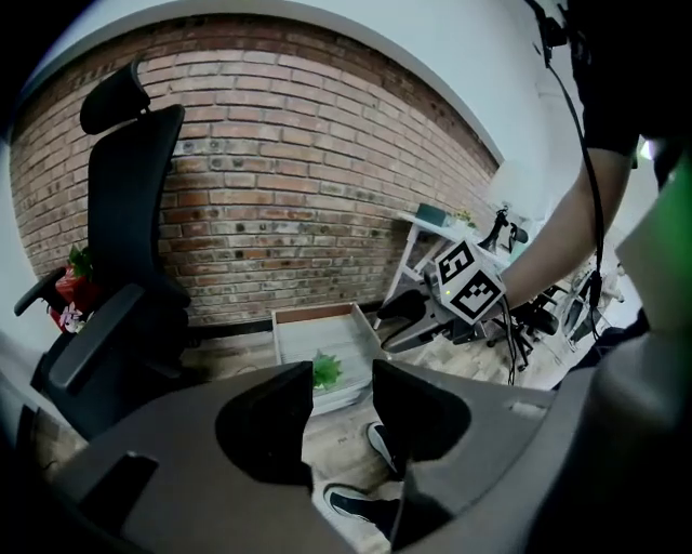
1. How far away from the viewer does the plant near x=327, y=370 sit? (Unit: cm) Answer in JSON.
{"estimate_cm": 38}
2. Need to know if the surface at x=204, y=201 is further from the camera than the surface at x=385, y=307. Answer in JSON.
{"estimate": true}
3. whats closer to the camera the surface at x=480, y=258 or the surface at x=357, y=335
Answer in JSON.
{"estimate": "surface at x=480, y=258"}
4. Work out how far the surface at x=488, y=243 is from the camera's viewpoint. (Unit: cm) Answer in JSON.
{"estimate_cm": 54}
